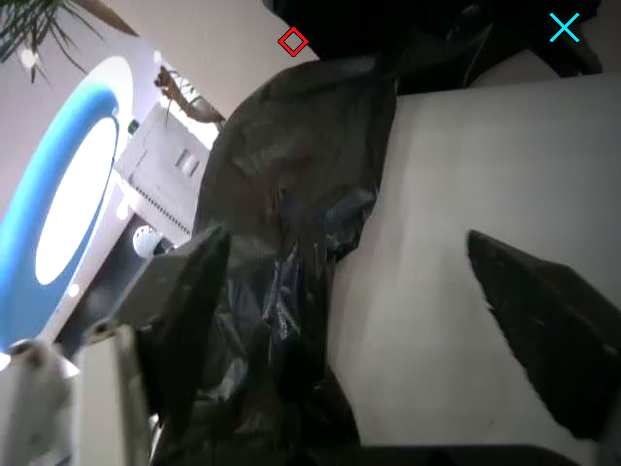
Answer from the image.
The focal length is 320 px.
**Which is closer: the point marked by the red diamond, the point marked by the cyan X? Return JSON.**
{"value": "point marked by the cyan X"}

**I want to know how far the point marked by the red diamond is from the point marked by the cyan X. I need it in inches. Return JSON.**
{"value_in": 13.8}

